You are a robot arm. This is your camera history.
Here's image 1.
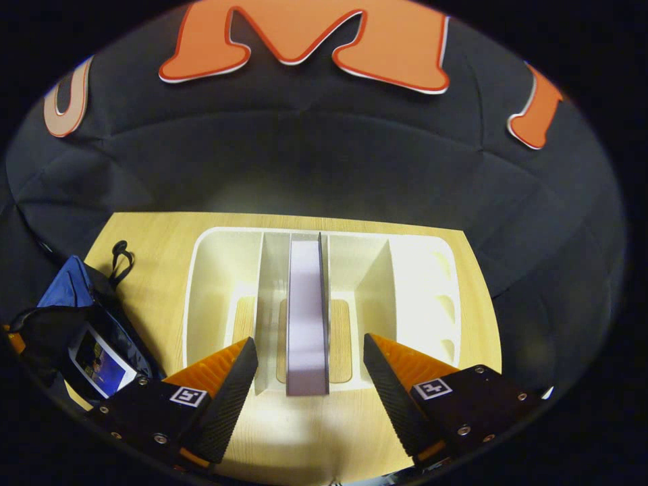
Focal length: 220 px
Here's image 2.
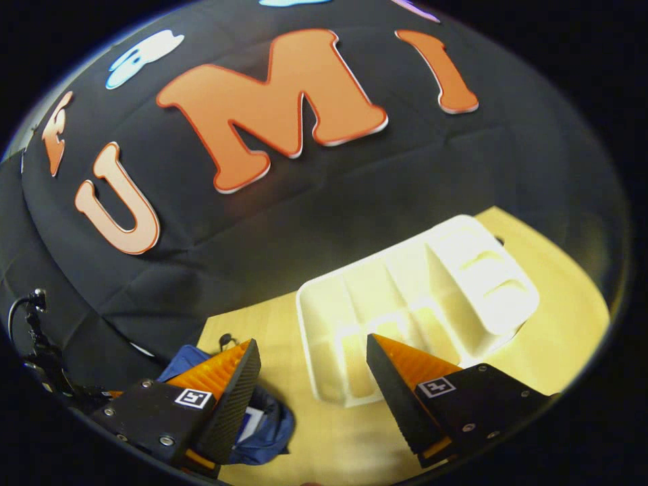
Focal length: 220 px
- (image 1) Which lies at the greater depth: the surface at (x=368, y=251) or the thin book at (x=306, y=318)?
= surface at (x=368, y=251)
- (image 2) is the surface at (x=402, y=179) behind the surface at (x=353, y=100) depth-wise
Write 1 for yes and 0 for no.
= 1
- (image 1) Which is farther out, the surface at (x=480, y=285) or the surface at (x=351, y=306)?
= surface at (x=480, y=285)
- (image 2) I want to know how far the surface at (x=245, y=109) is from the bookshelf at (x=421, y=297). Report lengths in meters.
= 0.552
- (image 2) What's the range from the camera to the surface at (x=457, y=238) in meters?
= 0.339
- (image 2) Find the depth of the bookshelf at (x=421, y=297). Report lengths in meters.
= 0.437
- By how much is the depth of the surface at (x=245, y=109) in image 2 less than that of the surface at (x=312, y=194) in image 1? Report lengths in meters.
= 0.139
